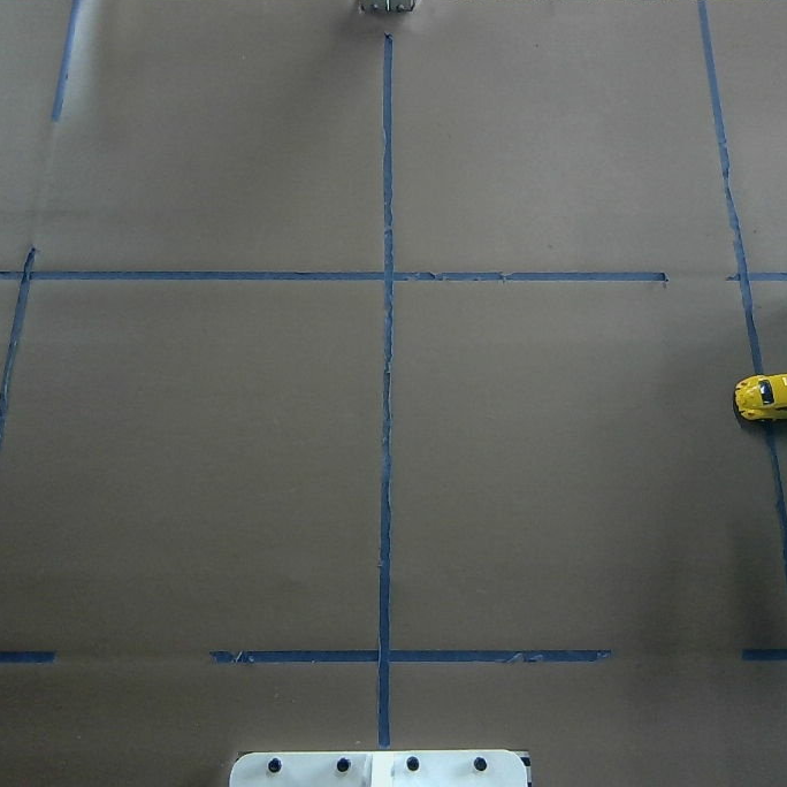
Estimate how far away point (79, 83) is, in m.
0.98
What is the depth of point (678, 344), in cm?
87.4
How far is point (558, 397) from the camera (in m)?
0.85
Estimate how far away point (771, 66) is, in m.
1.01
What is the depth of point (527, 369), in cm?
85.9
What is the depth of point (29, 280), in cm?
89.3
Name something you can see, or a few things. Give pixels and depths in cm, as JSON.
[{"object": "yellow beetle toy car", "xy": [771, 396], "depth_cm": 81.1}]
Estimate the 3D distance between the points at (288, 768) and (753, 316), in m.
0.66
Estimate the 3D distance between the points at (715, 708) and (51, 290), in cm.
80.1
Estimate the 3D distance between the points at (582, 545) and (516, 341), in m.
0.23
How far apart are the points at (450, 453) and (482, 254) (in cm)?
23.4
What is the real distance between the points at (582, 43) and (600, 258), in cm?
30.7
